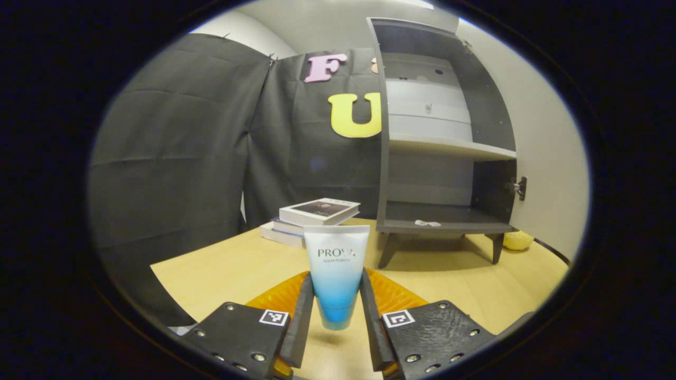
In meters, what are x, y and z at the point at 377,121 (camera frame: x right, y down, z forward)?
(0.222, -0.437, 0.826)

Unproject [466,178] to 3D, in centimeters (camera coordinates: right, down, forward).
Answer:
(53.7, -6.4, 54.5)

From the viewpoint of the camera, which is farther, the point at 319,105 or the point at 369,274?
the point at 319,105

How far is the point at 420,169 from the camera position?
0.589 meters

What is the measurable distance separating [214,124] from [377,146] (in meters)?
0.956

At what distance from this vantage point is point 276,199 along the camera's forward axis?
1.042 meters

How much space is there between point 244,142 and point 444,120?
1135 millimetres

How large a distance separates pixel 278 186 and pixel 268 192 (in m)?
0.088

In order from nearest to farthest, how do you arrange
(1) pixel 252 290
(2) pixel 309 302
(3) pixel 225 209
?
(2) pixel 309 302
(1) pixel 252 290
(3) pixel 225 209

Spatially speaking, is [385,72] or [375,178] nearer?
[385,72]

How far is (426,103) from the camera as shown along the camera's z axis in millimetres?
547

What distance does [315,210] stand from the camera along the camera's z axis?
56.7 centimetres

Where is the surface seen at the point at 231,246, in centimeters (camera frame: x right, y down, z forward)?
(-35.7, 21.2, 46.4)

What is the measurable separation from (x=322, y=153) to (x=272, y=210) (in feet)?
1.750

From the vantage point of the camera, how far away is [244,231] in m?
1.007

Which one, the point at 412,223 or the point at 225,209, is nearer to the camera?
the point at 412,223

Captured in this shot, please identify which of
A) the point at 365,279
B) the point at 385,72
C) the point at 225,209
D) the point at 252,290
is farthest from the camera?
the point at 225,209

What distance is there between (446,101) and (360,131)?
1.628 ft

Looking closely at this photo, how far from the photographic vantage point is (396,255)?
460 millimetres

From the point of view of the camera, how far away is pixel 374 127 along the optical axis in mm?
835

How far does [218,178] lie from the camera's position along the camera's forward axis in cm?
80.3

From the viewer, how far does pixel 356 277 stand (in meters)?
0.121
